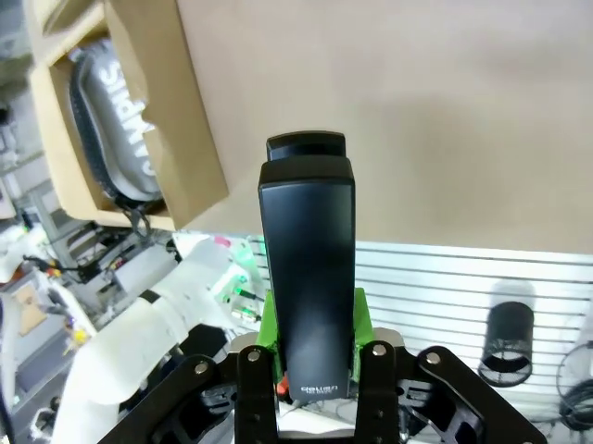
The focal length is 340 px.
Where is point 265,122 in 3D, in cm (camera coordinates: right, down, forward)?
(-2.9, -10.1, 30.7)

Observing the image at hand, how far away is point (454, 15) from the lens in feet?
0.591

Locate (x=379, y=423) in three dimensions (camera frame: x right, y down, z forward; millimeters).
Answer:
(21, 49, 73)

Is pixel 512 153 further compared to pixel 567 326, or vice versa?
pixel 567 326

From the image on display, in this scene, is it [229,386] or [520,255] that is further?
[520,255]

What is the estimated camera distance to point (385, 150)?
262 millimetres

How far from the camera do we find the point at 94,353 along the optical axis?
0.431 metres

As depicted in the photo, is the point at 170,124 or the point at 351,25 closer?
the point at 351,25

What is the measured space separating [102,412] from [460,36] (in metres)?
0.643

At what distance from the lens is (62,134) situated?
371 mm

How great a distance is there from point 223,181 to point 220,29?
0.167 metres

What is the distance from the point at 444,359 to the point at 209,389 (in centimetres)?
7.2

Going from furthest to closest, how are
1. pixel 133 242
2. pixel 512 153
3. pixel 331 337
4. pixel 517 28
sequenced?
pixel 133 242
pixel 512 153
pixel 517 28
pixel 331 337

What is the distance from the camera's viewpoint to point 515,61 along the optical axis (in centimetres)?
17.4

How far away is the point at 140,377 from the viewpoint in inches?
18.18

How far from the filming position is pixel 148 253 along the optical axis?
7.237 feet

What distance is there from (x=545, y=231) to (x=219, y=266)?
1.836ft

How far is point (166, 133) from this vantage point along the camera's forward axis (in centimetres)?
29.6

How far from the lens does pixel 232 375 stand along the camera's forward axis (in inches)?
3.84

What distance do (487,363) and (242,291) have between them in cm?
46.3

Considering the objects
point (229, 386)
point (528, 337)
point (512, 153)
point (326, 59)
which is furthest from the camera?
point (528, 337)

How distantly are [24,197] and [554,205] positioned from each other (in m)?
2.409

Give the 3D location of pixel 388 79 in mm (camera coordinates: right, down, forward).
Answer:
(70, -113, 231)
